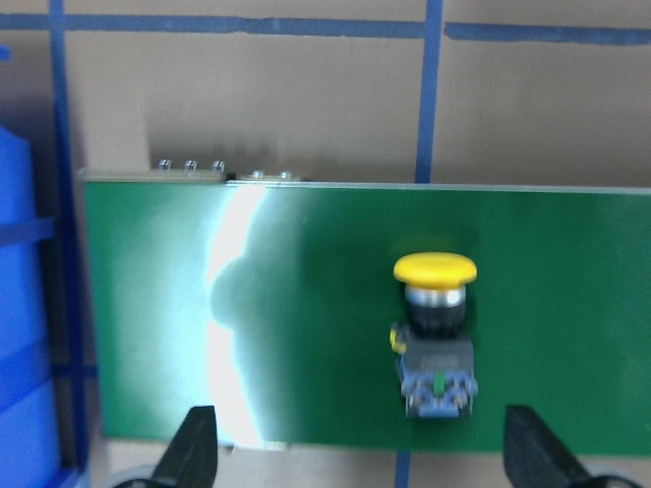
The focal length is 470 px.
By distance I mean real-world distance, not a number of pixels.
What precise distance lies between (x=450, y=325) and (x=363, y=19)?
0.193m

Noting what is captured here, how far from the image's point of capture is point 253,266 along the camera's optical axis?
0.253m

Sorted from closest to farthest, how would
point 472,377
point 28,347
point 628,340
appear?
point 472,377, point 628,340, point 28,347

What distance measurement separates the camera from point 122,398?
0.268m

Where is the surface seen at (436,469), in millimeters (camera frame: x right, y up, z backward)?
(79, -162, -342)

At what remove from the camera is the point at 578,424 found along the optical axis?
0.260 m

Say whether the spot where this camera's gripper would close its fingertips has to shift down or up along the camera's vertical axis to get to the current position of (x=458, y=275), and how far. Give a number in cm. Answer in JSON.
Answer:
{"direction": "up", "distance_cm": 4.3}

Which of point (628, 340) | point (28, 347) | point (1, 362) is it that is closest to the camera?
point (628, 340)

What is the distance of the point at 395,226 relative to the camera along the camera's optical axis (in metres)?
0.247

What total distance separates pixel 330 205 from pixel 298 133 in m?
0.083

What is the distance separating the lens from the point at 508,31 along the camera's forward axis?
29.1cm

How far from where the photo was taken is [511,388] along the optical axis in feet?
0.849

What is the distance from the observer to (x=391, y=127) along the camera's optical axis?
0.996ft

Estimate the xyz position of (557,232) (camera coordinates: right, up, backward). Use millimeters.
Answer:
(119, 7, -245)

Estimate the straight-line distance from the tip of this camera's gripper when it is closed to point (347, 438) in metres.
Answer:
0.117

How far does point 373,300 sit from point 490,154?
0.129m

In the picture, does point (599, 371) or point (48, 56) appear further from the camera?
point (48, 56)

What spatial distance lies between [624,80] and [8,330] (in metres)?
0.413

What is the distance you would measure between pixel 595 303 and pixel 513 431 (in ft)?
0.475

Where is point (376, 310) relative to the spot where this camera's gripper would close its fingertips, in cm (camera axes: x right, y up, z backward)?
(1.4, 2.2, -9.5)

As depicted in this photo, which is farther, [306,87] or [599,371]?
[306,87]

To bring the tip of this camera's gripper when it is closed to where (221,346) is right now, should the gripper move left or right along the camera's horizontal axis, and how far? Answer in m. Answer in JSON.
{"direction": "left", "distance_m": 0.072}

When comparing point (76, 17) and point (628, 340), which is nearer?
point (628, 340)

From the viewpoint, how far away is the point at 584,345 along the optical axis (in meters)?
0.255

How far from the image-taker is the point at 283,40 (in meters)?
0.297

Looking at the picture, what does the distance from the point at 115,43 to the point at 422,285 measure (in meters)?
0.246

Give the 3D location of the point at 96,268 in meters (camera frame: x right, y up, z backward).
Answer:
(-0.126, -0.012, -0.256)
